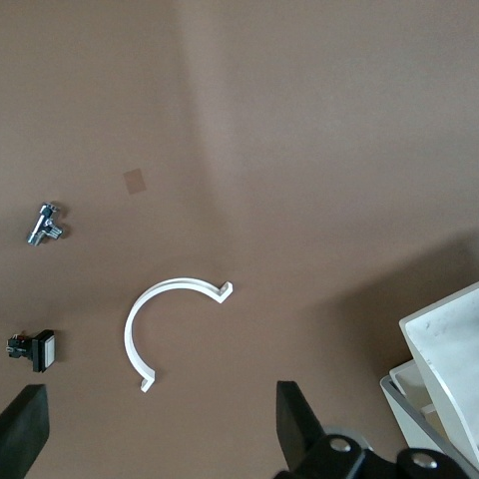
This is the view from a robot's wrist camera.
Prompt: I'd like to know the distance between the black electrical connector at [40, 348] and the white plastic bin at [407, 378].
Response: approx. 529 millimetres

